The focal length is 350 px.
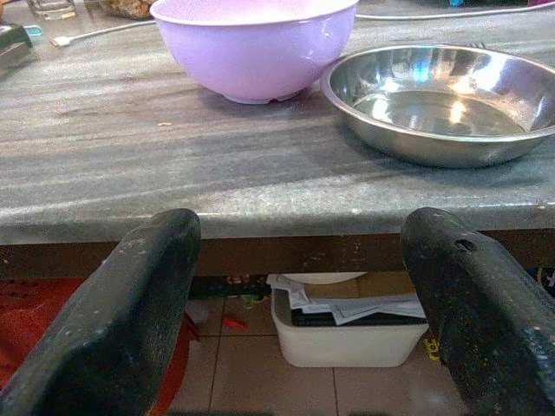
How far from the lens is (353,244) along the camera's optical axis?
0.181m

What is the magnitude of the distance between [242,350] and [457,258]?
830mm

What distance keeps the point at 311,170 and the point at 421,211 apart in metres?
0.105

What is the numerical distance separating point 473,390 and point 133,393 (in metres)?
0.065

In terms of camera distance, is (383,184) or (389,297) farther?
(389,297)

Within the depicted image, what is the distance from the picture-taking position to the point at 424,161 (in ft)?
0.596

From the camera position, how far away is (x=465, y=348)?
2.77 inches

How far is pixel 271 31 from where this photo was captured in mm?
196

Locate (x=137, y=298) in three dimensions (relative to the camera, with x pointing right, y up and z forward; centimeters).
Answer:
(-2.6, -1.6, 6.1)

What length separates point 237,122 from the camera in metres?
0.240

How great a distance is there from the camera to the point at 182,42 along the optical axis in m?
0.210

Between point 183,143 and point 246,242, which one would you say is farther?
point 183,143

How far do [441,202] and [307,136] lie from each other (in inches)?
3.58

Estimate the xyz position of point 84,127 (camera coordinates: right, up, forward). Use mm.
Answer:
(-143, 58, 246)

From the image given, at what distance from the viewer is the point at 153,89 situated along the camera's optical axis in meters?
0.294

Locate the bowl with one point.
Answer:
(252, 43)

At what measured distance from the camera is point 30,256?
0.187 meters

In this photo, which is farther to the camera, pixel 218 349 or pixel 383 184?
pixel 218 349

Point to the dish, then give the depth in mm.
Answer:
(447, 104), 237 mm
